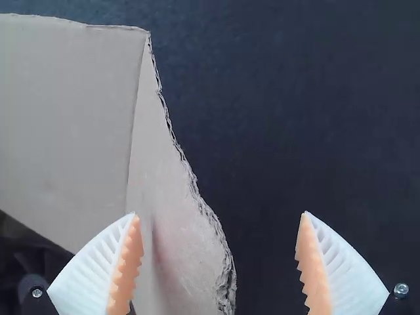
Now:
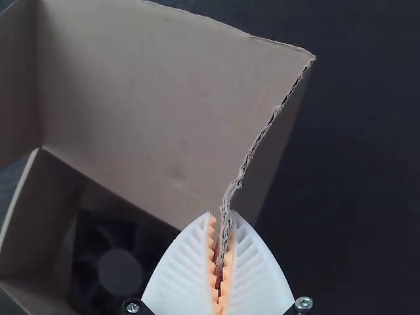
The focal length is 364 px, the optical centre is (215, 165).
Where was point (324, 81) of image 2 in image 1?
[234, 85]
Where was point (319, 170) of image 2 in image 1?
[230, 182]
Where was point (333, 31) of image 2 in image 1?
[245, 32]
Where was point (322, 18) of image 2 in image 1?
[234, 20]
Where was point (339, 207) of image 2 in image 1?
[256, 220]
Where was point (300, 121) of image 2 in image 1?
[207, 130]
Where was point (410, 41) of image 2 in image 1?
[336, 32]
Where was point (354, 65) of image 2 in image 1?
[268, 65]
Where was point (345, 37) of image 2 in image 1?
[259, 36]
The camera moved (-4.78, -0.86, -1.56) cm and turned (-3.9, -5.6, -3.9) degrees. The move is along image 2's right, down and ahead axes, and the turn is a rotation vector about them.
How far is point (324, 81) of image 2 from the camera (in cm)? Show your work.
In image 1: (234, 85)
Lens distortion: too large to triangulate
Depth by eye ≈ 30.3 cm
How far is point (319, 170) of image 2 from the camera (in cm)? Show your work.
In image 1: (230, 182)
Lens distortion: too large to triangulate
Depth by eye ≈ 28.9 cm
